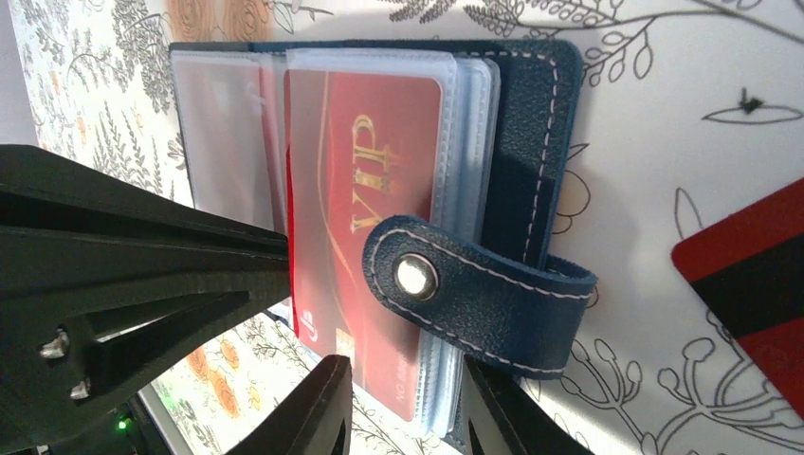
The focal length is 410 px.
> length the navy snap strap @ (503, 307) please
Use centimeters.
4.3 cm
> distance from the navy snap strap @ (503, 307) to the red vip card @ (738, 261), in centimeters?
3.7 cm
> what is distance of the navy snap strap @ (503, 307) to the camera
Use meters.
0.071 m
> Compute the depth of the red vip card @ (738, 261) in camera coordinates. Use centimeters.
6.4 cm
